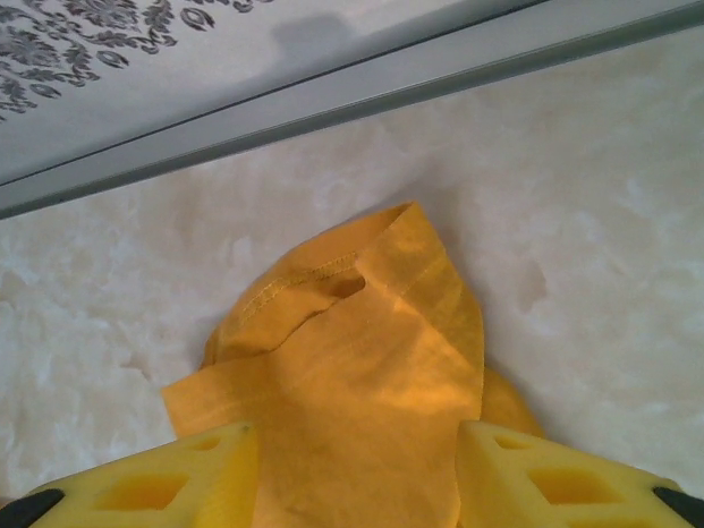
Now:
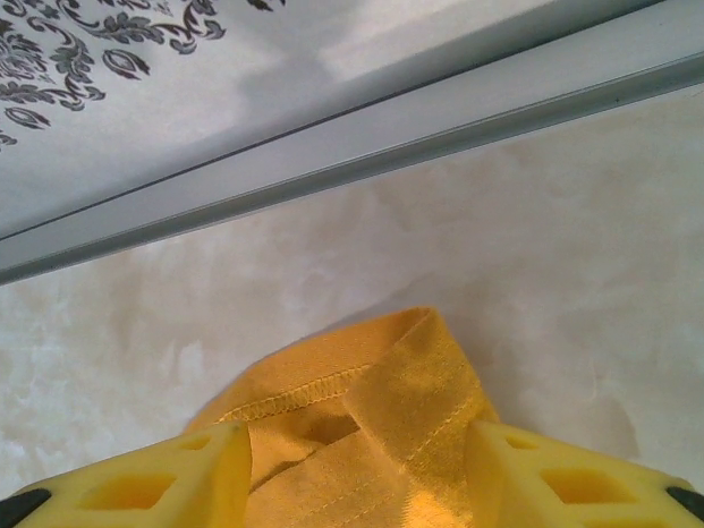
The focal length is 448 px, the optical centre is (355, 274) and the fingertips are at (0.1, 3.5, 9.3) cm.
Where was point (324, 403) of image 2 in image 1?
[343, 273]
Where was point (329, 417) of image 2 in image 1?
[347, 280]
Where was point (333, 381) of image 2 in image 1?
[350, 257]
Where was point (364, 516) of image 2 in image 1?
[370, 339]
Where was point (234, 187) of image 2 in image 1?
[272, 119]
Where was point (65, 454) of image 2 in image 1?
[142, 324]
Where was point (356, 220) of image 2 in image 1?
[368, 144]
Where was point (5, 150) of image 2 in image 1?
[88, 84]
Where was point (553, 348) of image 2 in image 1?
[499, 230]
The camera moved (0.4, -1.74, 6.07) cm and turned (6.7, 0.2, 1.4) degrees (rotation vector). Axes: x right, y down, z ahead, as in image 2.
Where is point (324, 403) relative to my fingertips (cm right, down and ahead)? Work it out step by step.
Same point in image 1: (343, 273)
Lens distortion: small
Without the rotation = (343, 273) rotated by (-6.7, -0.2, -1.4) degrees = (342, 326)
Parallax in y = 326 − 403 = -77 px
Pixels from centre = 326 − 274 = 52 px
Depth = (focal length × move down − pixels from centre × move ahead) ÷ parallax = (448 × (-1.74) − 52 × 6.07) ÷ (-77) = (-779.52 − 315.64) ÷ (-77) = -1095.16 ÷ (-77) = 14.2 cm
Right of the camera = (x − centre x) × depth ÷ focal length = (324 − 355) × 14.2 ÷ 448 = -1.0 cm
Down from the camera = (y − centre y) × depth ÷ focal length = (403 − 274) × 14.2 ÷ 448 = 4.1 cm
From the fingertips = (right, down, depth) − fingertips = (-1.0, 4.1, 14.2) − (0.1, 3.5, 9.3) = (-1.1, 0.6, 4.9) cm
Between the fingers? no
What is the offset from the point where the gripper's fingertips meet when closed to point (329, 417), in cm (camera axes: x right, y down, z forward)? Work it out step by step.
Same point in image 1: (347, 280)
Lens distortion: small
Without the rotation = (347, 280) rotated by (-6.7, -0.2, -1.4) degrees = (346, 333)
Parallax in y = 333 − 417 = -84 px
Pixels from centre = 333 − 274 = 59 px
Depth = (focal length × move down − pixels from centre × move ahead) ÷ parallax = (448 × (-1.74) − 59 × 6.07) ÷ (-84) = (-779.52 − 358.13) ÷ (-84) = -1137.65 ÷ (-84) = 13.5 cm
Right of the camera = (x − centre x) × depth ÷ focal length = (329 − 355) × 13.5 ÷ 448 = -0.8 cm
Down from the camera = (y − centre y) × depth ÷ focal length = (417 − 274) × 13.5 ÷ 448 = 4.3 cm
From the fingertips = (right, down, depth) − fingertips = (-0.8, 4.3, 13.5) − (0.1, 3.5, 9.3) = (-0.9, 0.8, 4.2) cm
Between the fingers? no
